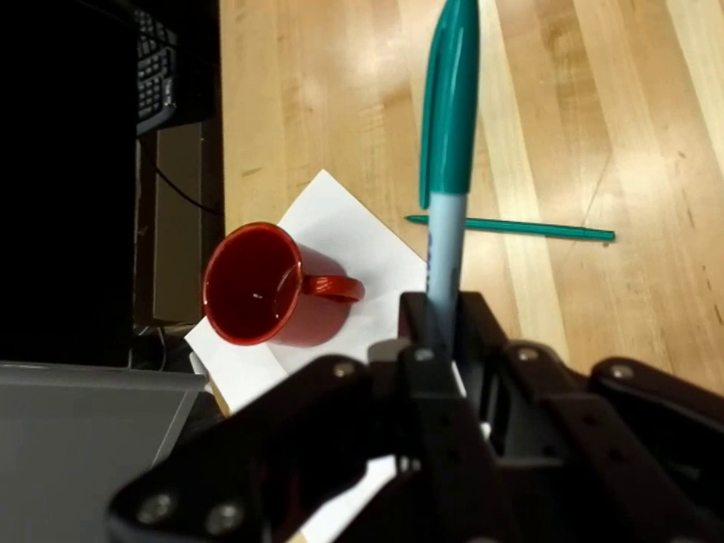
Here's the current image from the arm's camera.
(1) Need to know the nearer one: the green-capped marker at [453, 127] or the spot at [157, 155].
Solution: Closer: the green-capped marker at [453, 127]
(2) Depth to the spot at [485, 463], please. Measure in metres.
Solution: The camera is 0.086 m from the spot at [485, 463].
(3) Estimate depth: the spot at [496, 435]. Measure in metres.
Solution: The spot at [496, 435] sits about 0.133 m away.
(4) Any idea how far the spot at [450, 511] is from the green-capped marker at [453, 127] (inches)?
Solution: Estimated: 4.2 in.
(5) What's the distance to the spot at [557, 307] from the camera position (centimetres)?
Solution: The depth is 37.5 cm.
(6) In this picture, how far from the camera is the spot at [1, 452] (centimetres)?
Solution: 113.0 cm from the camera.
